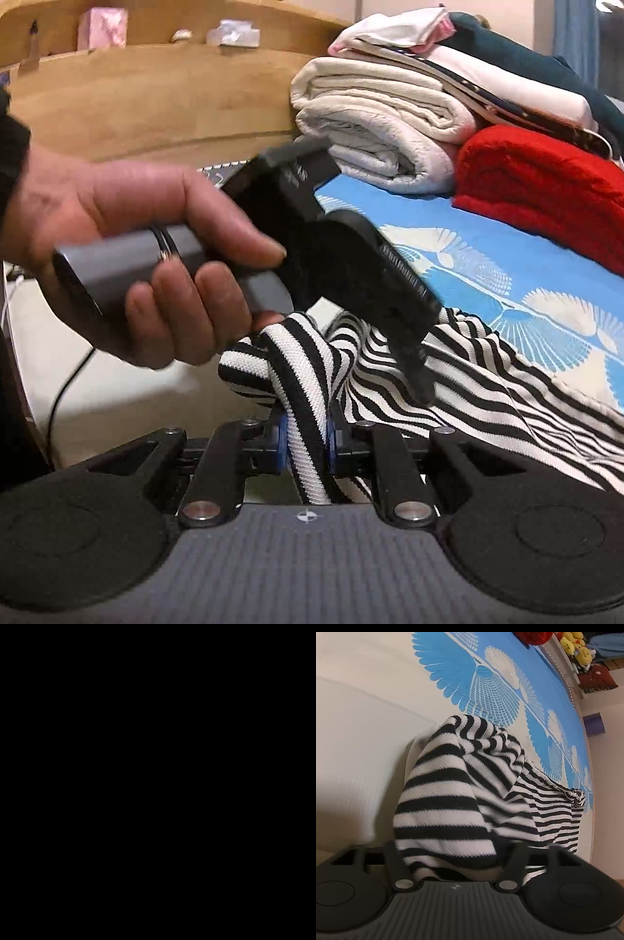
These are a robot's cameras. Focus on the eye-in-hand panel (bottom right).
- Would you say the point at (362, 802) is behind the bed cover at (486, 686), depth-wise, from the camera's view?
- Nope
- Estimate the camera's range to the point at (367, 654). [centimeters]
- Approximately 12.8cm
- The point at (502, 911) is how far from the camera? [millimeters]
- Approximately 45mm
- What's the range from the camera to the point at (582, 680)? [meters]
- Approximately 1.118m
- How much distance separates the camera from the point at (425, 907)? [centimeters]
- Approximately 4.6cm
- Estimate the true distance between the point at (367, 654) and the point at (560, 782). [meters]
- Approximately 0.563m
